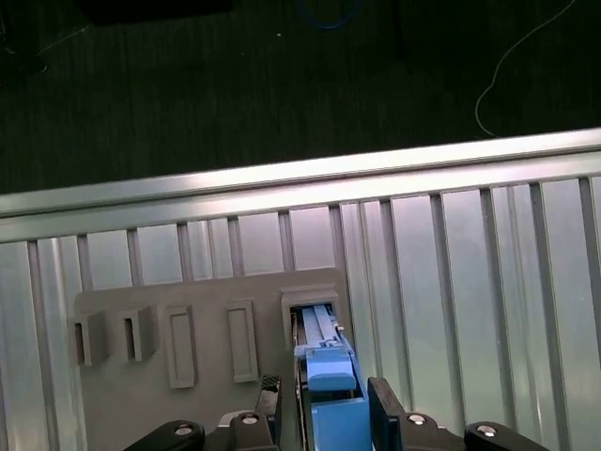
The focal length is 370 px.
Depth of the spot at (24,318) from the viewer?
Roughly 28.6 cm.
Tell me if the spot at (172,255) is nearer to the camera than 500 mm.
Yes
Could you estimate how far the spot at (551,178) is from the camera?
Around 28.9 cm.
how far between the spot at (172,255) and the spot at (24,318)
My estimate is 12.6 cm.
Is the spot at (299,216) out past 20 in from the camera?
No
